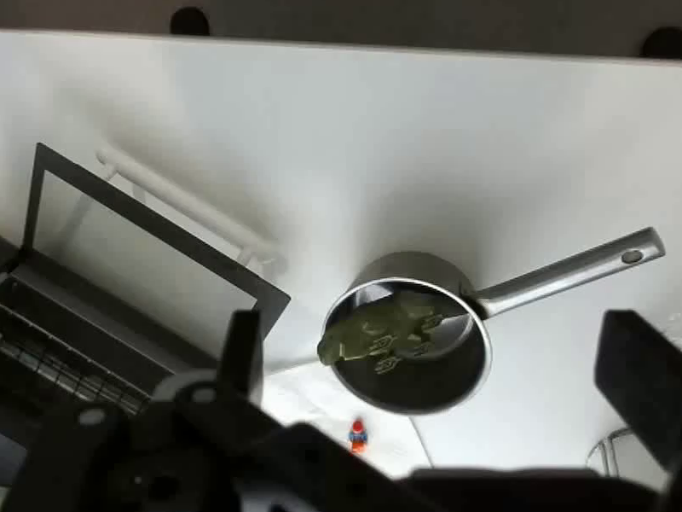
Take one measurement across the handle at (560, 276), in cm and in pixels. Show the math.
Real span ≈ 14.8 cm
Endpoints: (479, 306), (660, 240)
Span in the image = √((660 - 479)² + (306 - 240)²) = 193 px
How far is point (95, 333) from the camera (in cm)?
72.5
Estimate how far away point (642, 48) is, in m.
1.165
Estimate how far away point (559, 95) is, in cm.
50.8
